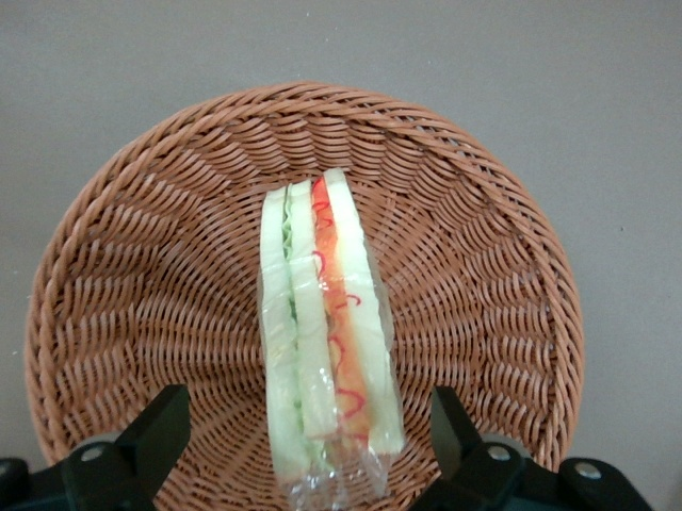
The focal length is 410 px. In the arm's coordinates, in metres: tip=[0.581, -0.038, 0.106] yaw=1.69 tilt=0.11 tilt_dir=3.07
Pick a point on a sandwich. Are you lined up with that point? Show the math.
Sandwich: pixel (324, 330)
Going straight down, the gripper lands at: (313, 393)
Offset right in the image ~ 0.005 m
Offset up in the image ~ 0.026 m
Image right, in the arm's axes = (cos(yaw), sin(yaw)) = (cos(1.69), sin(1.69)) = (-0.119, 0.993)
Image up, in the arm's axes = (-sin(yaw), cos(yaw)) = (-0.993, -0.119)
Move = offset right * image right + offset up * image up = 0.005 * (-0.119, 0.993) + 0.026 * (-0.993, -0.119) = (-0.026, 0.002) m
Target = tip + move = (0.581, -0.038) + (-0.026, 0.002) = (0.555, -0.036) m
Distance to move = sqrt((-0.026)**2 + 0.002**2) = 0.026 m
Lined up (within 0.02 m)? 0.026 >= 0.02, so no
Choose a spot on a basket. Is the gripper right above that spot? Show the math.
Basket: pixel (139, 265)
Going straight down, the gripper lands at: (313, 393)
Offset right in the image ~ -0.107 m
Offset up in the image ~ 0.046 m
Image right, in the arm's axes = (cos(yaw), sin(yaw)) = (cos(1.69), sin(1.69)) = (-0.119, 0.993)
Image up, in the arm's axes = (-sin(yaw), cos(yaw)) = (-0.993, -0.119)
Move = offset right * image right + offset up * image up = -0.107 * (-0.119, 0.993) + 0.046 * (-0.993, -0.119) = (-0.033, -0.112) m
Target = tip + move = (0.581, -0.038) + (-0.033, -0.112) = (0.548, -0.150) m
Distance to move = sqrt((-0.033)**2 + (-0.112)**2) = 0.117 m
Lined up (within 0.02 m)? 0.117 >= 0.02, so no
